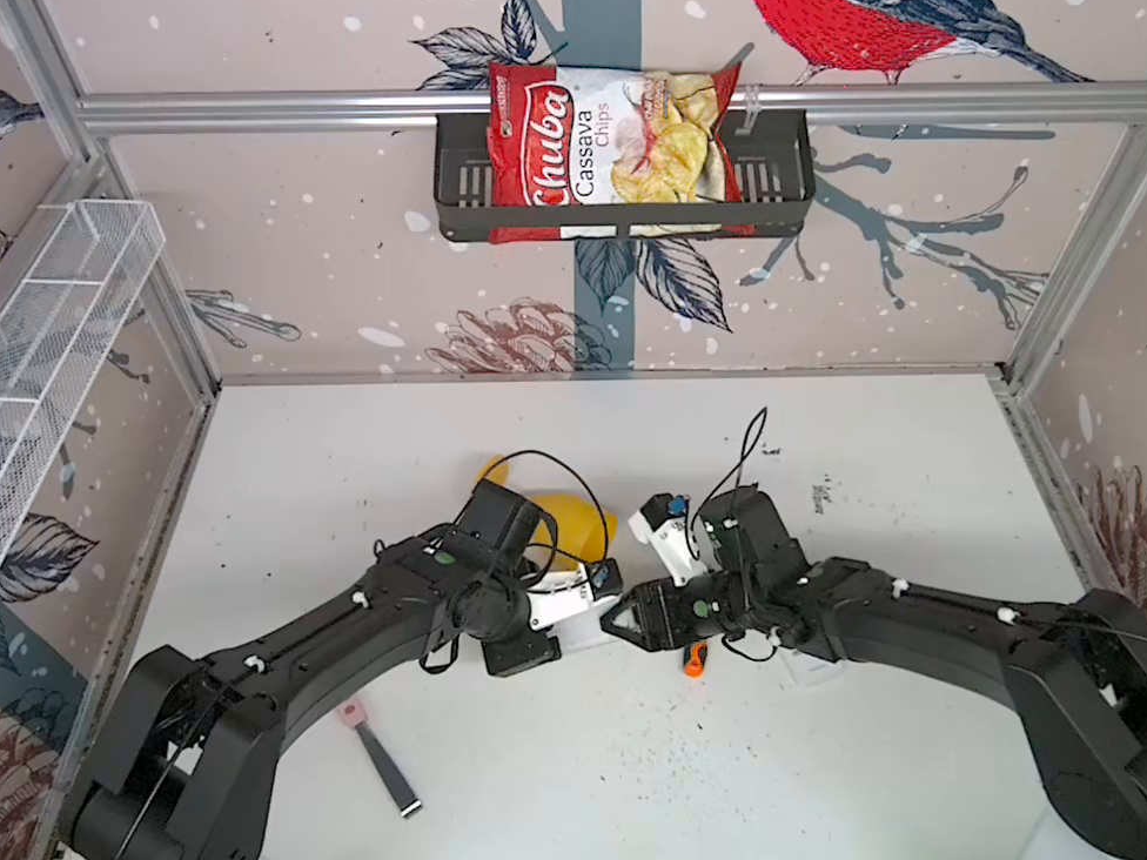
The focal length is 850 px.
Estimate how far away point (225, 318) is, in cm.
120.1
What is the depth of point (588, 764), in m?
0.88
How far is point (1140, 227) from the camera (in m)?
1.02
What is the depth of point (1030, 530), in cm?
107.2
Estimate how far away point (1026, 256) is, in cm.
112.9
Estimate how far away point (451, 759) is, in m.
0.89
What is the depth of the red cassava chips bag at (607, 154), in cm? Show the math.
Opposite edges: (488, 154), (726, 154)
Physical span ~ 24.8 cm
Apparent span = 726 - 488 = 238 px
Depth = focal length * physical span / apparent span = 850 * 24.8 / 238 = 88.6 cm
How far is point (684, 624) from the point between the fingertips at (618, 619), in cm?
10.3
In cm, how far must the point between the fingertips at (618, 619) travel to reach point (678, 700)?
11.6
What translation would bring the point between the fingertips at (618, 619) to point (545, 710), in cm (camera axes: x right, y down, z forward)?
-7.7, 10.0, 1.5
